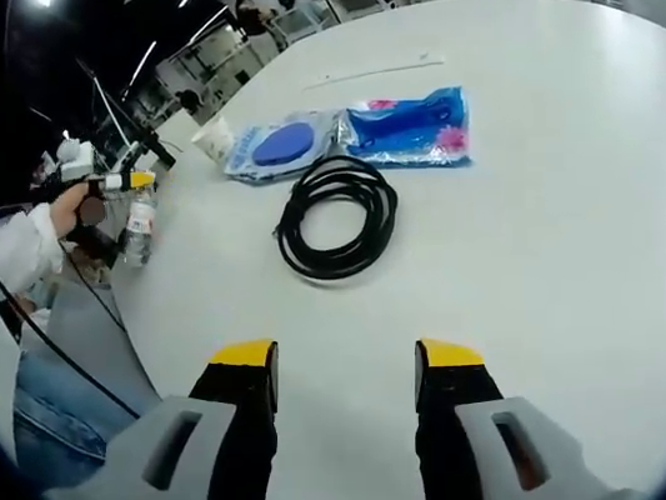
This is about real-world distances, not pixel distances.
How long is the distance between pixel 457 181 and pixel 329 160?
0.119 m

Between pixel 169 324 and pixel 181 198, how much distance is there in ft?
0.991

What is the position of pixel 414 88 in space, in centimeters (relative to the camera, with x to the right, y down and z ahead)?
(10.9, -21.4, 29.3)

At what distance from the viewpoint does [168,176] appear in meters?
0.650

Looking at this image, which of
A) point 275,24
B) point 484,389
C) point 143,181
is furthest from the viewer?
point 275,24

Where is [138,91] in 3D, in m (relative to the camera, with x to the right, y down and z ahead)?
(-3.854, -2.929, 3.373)

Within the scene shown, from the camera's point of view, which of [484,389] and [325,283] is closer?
[484,389]

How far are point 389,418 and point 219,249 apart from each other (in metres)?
0.268

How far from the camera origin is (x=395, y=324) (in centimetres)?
16.8

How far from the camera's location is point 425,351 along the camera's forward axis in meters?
0.093

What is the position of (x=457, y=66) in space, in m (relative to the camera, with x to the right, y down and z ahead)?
(0.177, -0.255, 0.275)

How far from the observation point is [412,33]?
41.2 cm

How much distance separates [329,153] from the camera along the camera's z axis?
0.928 feet

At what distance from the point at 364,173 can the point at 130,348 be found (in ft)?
1.465

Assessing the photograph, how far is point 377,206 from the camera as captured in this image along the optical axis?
212 millimetres

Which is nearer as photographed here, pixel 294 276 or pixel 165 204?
pixel 294 276

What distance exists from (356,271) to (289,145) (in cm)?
22.0

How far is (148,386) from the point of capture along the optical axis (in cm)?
25.6

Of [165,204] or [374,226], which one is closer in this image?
[374,226]

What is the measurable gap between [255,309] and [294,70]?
65.3 centimetres

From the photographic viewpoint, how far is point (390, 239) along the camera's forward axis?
0.202 m

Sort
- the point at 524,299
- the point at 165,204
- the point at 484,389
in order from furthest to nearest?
1. the point at 165,204
2. the point at 524,299
3. the point at 484,389

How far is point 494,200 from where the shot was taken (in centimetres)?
17.2
